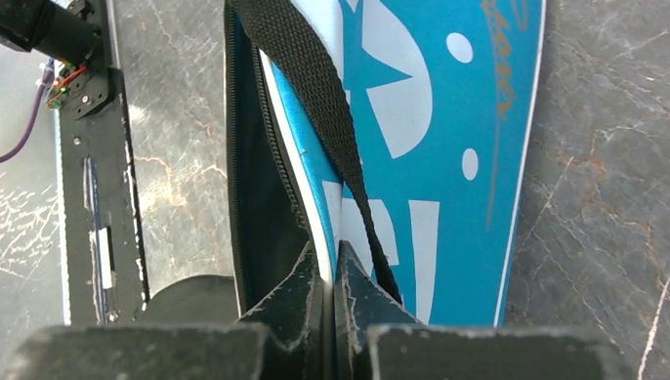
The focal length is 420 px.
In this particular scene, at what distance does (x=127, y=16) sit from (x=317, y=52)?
0.527 meters

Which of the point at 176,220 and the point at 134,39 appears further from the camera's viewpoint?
the point at 134,39

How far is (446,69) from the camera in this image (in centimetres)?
21.8

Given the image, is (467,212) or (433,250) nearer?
(433,250)

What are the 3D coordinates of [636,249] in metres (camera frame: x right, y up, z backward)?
(0.182, -0.036, -0.252)

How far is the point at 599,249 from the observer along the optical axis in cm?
26.1

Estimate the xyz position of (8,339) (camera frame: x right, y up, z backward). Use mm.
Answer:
(-401, -184, -508)

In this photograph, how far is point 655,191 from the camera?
25.5 cm

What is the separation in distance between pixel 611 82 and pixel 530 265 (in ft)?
0.434

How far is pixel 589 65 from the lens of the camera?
0.945 feet

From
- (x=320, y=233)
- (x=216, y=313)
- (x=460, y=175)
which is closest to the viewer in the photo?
(x=320, y=233)

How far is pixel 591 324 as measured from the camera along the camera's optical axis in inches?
9.98

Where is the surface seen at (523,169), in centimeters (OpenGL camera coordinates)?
(12.2, 1.3, -27.5)

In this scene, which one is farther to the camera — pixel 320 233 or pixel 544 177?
pixel 544 177

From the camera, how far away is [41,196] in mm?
544

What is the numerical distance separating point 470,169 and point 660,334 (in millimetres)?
148

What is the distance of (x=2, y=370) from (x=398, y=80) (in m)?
0.592

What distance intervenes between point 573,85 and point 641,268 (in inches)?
4.97

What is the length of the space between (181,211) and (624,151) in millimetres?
380

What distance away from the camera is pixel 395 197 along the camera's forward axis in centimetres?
18.2

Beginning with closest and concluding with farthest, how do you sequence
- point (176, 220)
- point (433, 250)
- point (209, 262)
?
1. point (433, 250)
2. point (209, 262)
3. point (176, 220)

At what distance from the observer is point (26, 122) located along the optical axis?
603 millimetres

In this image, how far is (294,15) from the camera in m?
0.138
